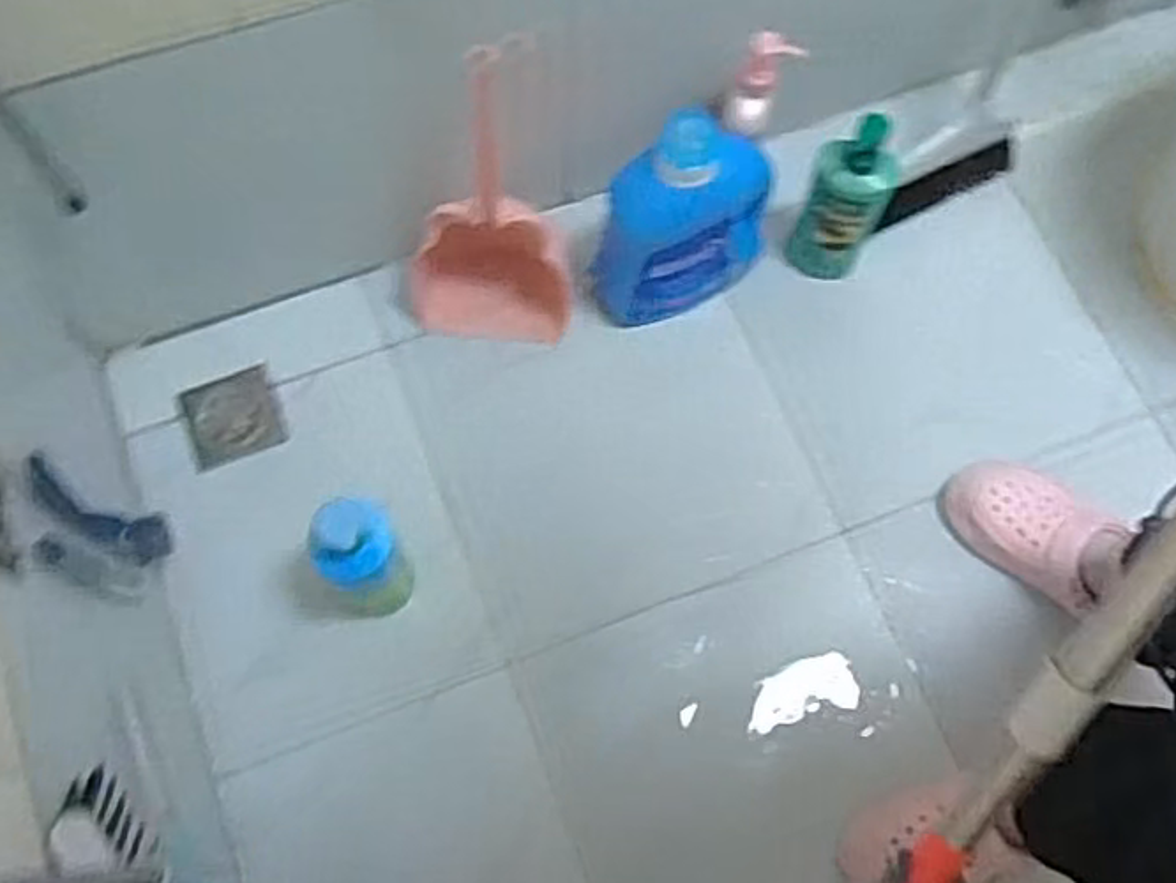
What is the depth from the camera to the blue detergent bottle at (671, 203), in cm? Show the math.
Opposite edges: (682, 108), (681, 313)
True size parallel to the image plane ~ 22.8 cm
Size in pixels = sqrt((682 - 681)**2 + (313 - 108)**2) = 205 px
Focal length ~ 1070 px
Depth = focal length * true size / size in pixels = 1070 * 22.8 / 205 = 119.0 cm
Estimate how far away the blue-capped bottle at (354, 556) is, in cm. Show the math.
Opposite edges: (360, 497), (360, 615)
True size parallel to the image plane ~ 12.2 cm
Size in pixels = 615 - 497 = 118 px
Depth = focal length * true size / size in pixels = 1070 * 12.2 / 118 = 110.6 cm
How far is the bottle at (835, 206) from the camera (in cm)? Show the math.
Opposite edges: (883, 111), (807, 276)
True size parallel to the image plane ~ 20.9 cm
Size in pixels = sqrt((883 - 807)**2 + (276 - 111)**2) = 182 px
Depth = focal length * true size / size in pixels = 1070 * 20.9 / 182 = 122.9 cm
